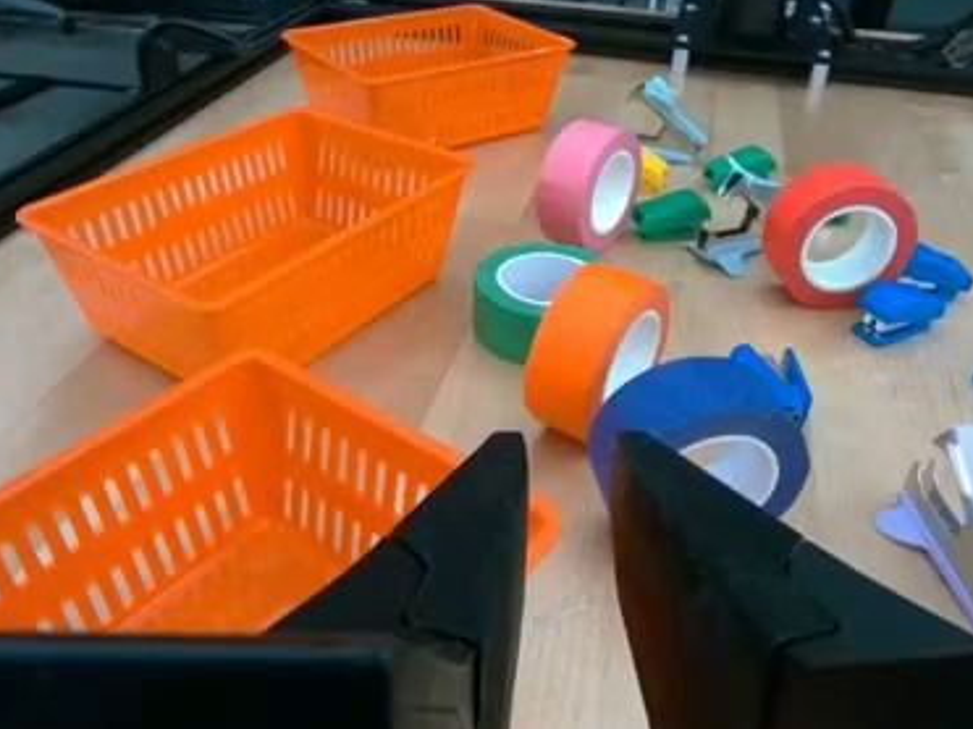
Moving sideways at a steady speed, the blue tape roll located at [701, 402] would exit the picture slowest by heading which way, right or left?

left

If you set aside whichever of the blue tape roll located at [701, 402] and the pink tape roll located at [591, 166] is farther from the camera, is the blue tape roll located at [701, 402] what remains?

yes

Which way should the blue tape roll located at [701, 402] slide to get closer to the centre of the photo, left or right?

left

